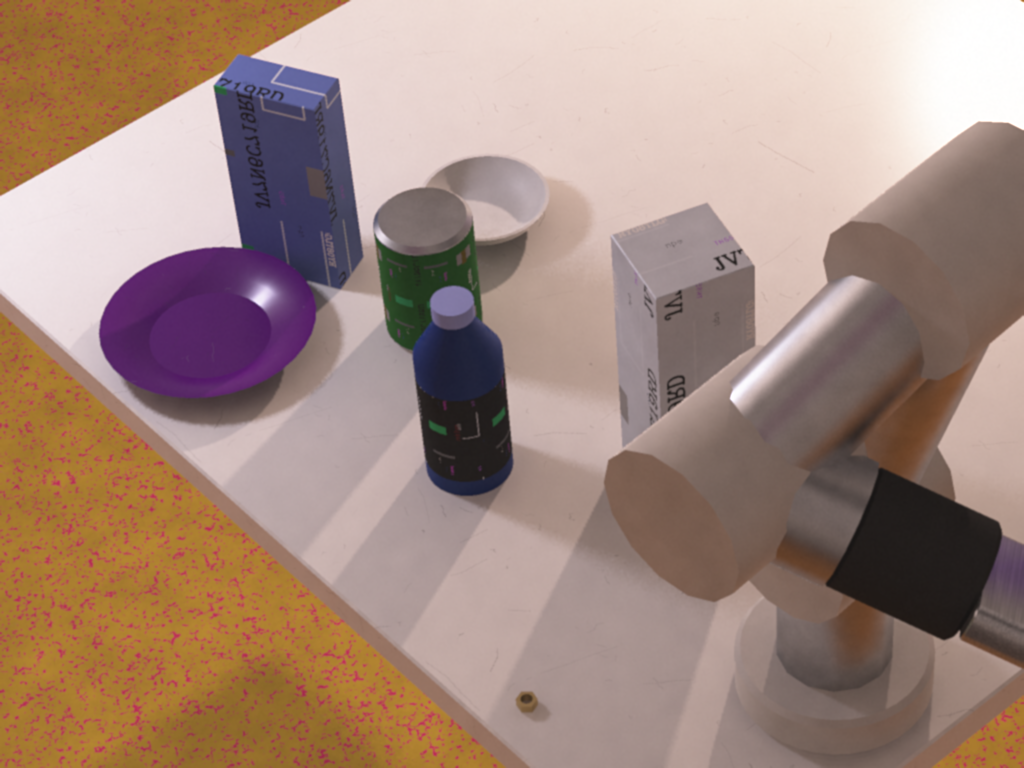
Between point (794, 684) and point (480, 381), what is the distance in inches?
12.11

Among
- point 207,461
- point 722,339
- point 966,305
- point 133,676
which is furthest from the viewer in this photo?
point 133,676

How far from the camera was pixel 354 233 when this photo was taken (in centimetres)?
223.9

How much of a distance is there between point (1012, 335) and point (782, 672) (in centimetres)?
39.6

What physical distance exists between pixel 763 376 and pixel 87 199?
90.5 cm

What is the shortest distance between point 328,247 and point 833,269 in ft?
2.318

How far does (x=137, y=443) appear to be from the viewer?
129.30 inches

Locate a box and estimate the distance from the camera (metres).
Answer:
[290, 167], 2.169 metres

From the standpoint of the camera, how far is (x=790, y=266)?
2.228 metres

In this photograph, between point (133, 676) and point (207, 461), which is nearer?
point (207, 461)

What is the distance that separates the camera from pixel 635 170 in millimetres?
2320

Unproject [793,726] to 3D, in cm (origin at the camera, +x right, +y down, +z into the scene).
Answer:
(18.4, 22.3, 188.1)

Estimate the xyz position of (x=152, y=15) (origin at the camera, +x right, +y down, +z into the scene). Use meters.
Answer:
(-0.480, -0.492, 3.850)

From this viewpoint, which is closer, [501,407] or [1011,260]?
[1011,260]

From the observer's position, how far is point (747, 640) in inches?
75.66

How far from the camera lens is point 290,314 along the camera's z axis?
7.250 ft

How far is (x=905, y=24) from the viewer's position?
2.430 metres

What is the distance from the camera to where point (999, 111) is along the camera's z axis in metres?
2.342

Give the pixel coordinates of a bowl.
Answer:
(495, 193)
